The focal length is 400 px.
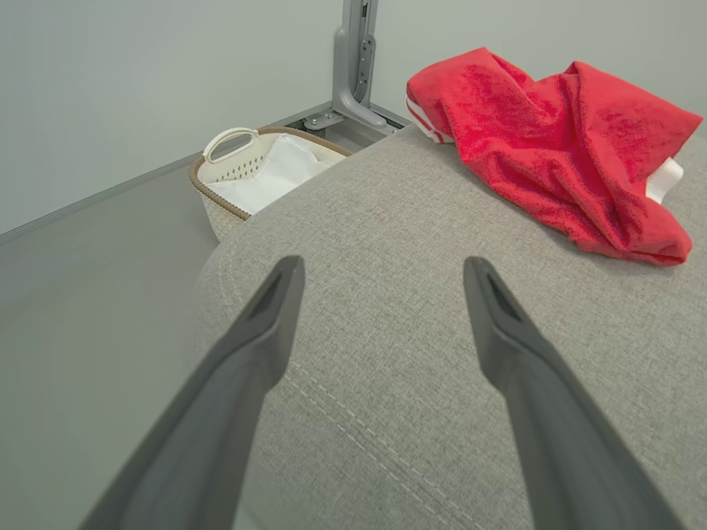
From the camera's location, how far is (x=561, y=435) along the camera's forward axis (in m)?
0.065

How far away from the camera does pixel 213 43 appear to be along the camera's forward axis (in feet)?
2.211

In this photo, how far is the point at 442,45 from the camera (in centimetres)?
80.9

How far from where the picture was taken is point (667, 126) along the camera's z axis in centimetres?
23.4

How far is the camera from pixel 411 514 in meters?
0.166

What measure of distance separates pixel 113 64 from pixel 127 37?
45mm

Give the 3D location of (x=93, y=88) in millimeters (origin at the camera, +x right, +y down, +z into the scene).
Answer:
(-384, -263, 581)

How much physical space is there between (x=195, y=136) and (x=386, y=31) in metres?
0.490

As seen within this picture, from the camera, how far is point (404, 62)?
0.886 m

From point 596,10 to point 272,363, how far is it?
80.2 cm

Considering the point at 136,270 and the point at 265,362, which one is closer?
the point at 265,362

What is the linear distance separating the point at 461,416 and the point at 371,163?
0.198m

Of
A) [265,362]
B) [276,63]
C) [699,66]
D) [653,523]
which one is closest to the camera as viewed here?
[653,523]

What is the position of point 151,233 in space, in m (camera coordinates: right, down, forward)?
(-0.329, -0.051, 0.656)

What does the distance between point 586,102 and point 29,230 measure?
774 millimetres

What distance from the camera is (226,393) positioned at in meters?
0.069

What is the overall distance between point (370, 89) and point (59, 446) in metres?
0.908

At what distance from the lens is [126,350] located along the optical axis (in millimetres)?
508

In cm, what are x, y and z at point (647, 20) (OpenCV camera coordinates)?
(46.4, -38.6, 56.6)

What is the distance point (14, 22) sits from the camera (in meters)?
0.471

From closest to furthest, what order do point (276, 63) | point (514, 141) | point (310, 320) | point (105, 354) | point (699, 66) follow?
point (310, 320) → point (514, 141) → point (105, 354) → point (699, 66) → point (276, 63)

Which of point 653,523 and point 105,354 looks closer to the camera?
point 653,523

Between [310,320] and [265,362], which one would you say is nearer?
[265,362]
